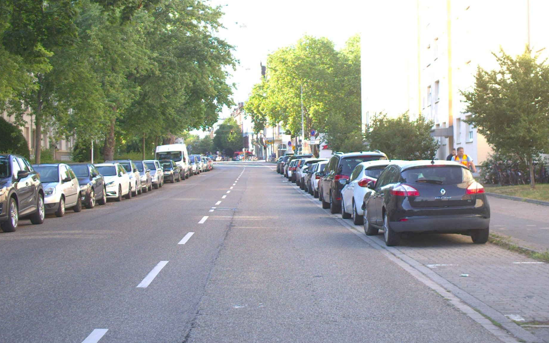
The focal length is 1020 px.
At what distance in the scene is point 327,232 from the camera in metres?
21.4

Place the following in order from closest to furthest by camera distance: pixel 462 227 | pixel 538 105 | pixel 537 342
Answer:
pixel 537 342
pixel 462 227
pixel 538 105

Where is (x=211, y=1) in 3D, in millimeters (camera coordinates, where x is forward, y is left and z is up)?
(77062, 4777, 12811)

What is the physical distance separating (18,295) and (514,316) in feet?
17.3

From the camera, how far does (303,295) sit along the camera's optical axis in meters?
11.6

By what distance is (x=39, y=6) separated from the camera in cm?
2766

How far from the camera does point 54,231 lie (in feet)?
68.4

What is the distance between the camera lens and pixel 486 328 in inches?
361

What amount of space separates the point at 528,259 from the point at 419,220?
2352mm

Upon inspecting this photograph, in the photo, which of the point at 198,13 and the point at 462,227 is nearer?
the point at 462,227

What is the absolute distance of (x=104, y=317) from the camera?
980cm

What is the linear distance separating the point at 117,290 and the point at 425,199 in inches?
273

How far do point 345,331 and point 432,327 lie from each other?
0.85 m

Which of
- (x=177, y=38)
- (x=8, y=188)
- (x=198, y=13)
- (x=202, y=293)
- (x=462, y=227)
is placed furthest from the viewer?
(x=177, y=38)

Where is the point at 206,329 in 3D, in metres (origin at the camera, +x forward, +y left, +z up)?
(9.30, 0.63, -1.43)

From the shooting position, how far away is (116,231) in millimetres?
20749

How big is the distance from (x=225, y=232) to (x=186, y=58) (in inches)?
2028

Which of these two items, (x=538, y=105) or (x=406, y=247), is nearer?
(x=406, y=247)

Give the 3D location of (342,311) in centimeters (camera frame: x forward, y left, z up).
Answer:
(1032, -69, -141)

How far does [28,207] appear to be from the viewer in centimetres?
2164

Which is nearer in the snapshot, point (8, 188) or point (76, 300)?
point (76, 300)

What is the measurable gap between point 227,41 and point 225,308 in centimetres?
6308

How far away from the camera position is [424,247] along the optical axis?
1766 cm
